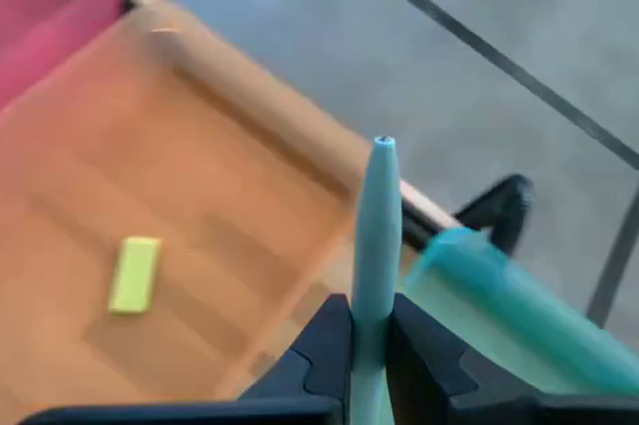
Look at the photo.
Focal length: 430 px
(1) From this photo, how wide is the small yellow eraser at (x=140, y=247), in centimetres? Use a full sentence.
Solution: The small yellow eraser at (x=140, y=247) is roughly 2.2 centimetres across.
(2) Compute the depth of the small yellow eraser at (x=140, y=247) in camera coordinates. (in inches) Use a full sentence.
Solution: Measured from the camera, the small yellow eraser at (x=140, y=247) is 10.8 inches away.
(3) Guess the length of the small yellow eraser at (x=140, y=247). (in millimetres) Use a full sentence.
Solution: At its longest, the small yellow eraser at (x=140, y=247) measures roughly 49 millimetres.
